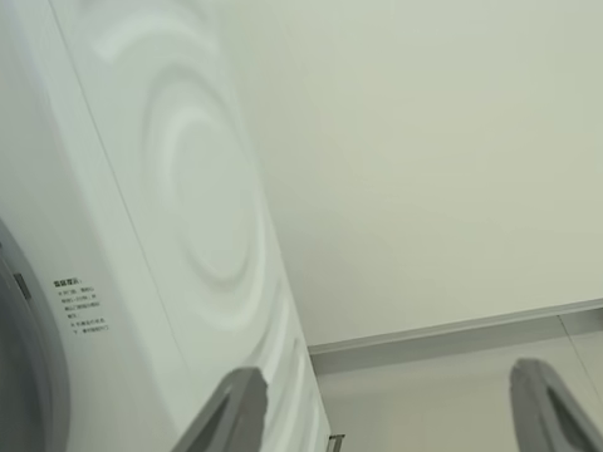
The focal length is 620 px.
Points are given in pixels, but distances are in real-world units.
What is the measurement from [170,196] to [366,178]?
0.523 m

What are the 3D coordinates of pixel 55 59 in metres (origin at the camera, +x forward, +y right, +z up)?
(0.458, -0.163, 0.111)

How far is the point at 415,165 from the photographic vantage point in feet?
3.370

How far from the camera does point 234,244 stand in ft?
2.275

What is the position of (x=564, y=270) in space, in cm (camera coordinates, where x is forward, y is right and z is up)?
(103.7, 46.3, -7.6)

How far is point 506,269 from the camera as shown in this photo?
1051mm

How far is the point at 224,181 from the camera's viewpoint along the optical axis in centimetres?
69.9

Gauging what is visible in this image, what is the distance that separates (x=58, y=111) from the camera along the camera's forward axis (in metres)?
0.449

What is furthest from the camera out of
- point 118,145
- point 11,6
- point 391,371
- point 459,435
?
point 391,371

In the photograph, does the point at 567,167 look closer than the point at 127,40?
No

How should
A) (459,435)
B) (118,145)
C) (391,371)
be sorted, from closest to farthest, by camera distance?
(118,145) < (459,435) < (391,371)

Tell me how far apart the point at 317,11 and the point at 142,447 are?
28.08 inches

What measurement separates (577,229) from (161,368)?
2.587ft

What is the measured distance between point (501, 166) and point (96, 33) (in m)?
0.695

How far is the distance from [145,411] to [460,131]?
2.299ft

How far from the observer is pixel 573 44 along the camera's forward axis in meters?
0.949

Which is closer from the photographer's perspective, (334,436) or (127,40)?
(127,40)

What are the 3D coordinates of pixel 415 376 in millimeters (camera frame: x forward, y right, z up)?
(1084, 206, -272)

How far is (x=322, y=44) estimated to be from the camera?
100.0 centimetres

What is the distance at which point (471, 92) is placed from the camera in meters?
0.986

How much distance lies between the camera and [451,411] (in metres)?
0.949

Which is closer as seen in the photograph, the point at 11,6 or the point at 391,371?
the point at 11,6

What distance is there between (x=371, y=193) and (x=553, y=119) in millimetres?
320
